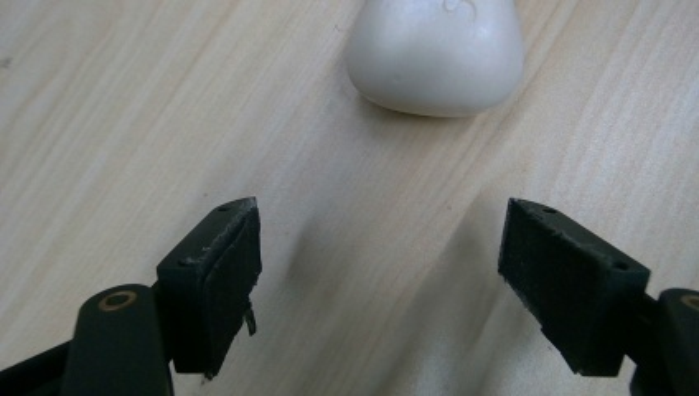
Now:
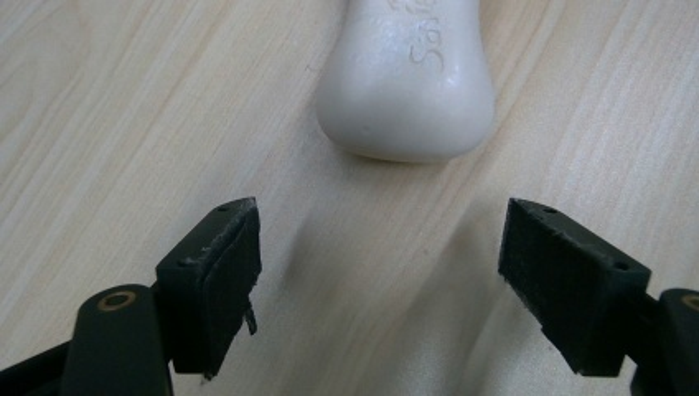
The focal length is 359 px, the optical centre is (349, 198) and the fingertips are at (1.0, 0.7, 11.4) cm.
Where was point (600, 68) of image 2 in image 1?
[630, 31]
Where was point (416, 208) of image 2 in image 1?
[439, 166]
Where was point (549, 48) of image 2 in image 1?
[579, 11]
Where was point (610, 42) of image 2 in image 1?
[642, 5]
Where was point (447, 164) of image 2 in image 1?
[474, 121]
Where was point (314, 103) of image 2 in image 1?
[341, 61]
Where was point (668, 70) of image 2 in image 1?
out of view
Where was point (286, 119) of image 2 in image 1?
[313, 77]
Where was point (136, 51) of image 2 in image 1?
[166, 10]
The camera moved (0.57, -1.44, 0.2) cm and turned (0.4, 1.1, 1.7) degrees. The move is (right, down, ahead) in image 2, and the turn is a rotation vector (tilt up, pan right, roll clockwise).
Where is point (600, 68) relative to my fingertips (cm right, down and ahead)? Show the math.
Same point in image 1: (630, 31)
Lens distortion: small
Corrected for the turn = (630, 31) rotated by (-0.4, -1.1, -1.7) degrees = (613, 28)
Shift in y = 28 - 68 = -40 px
Pixels from centre = 28 - 198 = -170 px
Depth = (focal length × move down - pixels from centre × move ahead) / shift = (359 × (-1.44) - (-170) × 0.2) / (-40) = (-516.96 - (-34)) / (-40) = -482.96 / (-40) = 12.1 cm
Right of the camera = (x - centre x) × depth / focal length = (600 - 349) × 12.1 / 359 = 8.5 cm
Down from the camera = (y - centre y) × depth / focal length = (68 - 198) × 12.1 / 359 = -4.4 cm
From the fingertips = (right, down, depth) - fingertips = (8.5, -4.4, 12.1) - (1.0, 0.7, 11.4) = (7.5, -5.1, 0.7) cm
Would the fingertips close on that exact spot? no
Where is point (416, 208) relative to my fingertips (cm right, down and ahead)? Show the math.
Same point in image 1: (439, 166)
Lens distortion: small
Corrected for the turn = (439, 166) rotated by (-0.4, -1.1, -1.7) degrees = (431, 166)
Shift in y = 166 - 208 = -42 px
Pixels from centre = 166 - 198 = -32 px
Depth = (focal length × move down - pixels from centre × move ahead) / shift = (359 × (-1.44) - (-32) × 0.2) / (-42) = (-516.96 - (-6.4)) / (-42) = -510.56 / (-42) = 12.2 cm
Right of the camera = (x - centre x) × depth / focal length = (416 - 349) × 12.2 / 359 = 2.3 cm
Down from the camera = (y - centre y) × depth / focal length = (208 - 198) × 12.2 / 359 = 0.3 cm
From the fingertips = (right, down, depth) - fingertips = (2.3, 0.3, 12.2) - (1.0, 0.7, 11.4) = (1.3, -0.4, 0.8) cm
Would the fingertips close on that exact spot? maybe
